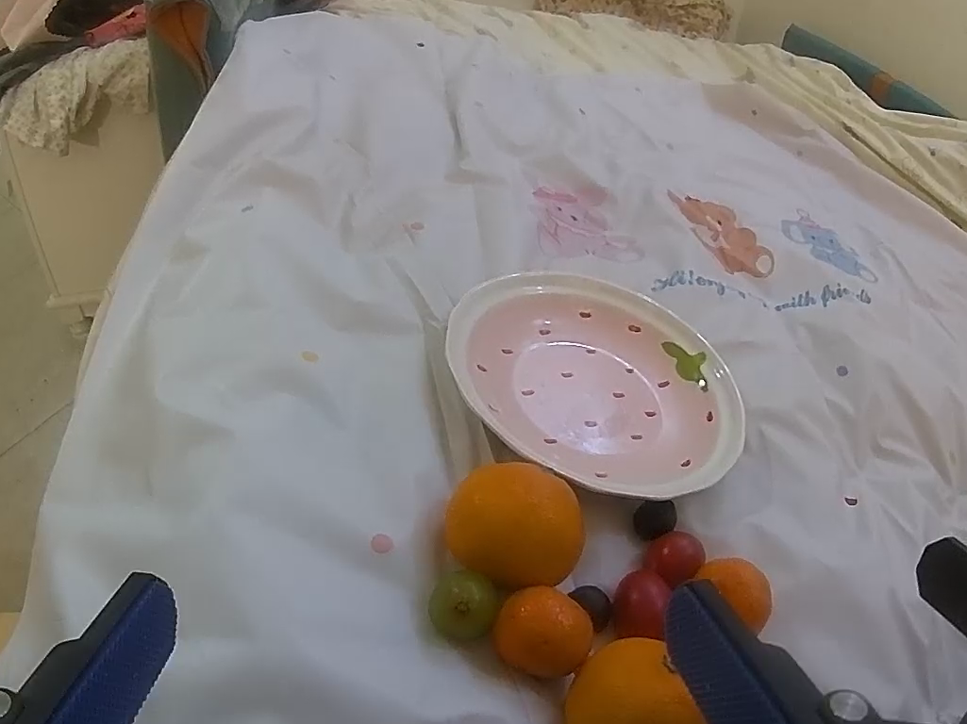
[request] If a label said the green fruit at pixel (464, 599) is shorter than the large orange at pixel (511, 518), would the label be inaccurate?
[reply] no
[request] In a largest-first ranking, would it be wrong to place the large orange at pixel (511, 518) ahead of the green fruit at pixel (464, 599)?
[reply] no
